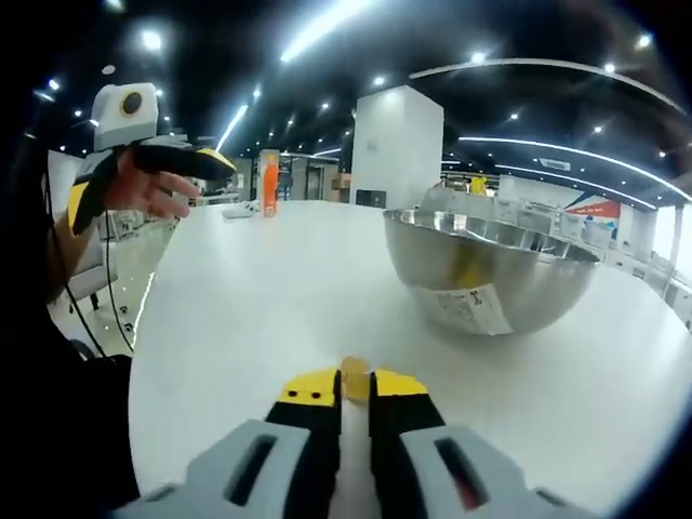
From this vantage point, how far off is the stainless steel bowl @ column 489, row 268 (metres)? ~0.098 m
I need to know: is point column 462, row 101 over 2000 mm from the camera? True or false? true
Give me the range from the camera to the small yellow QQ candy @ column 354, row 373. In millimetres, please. ~116 mm
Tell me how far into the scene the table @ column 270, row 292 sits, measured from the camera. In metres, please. ~0.226 m
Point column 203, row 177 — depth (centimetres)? ~17.3 cm
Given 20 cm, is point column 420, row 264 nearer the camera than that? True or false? true
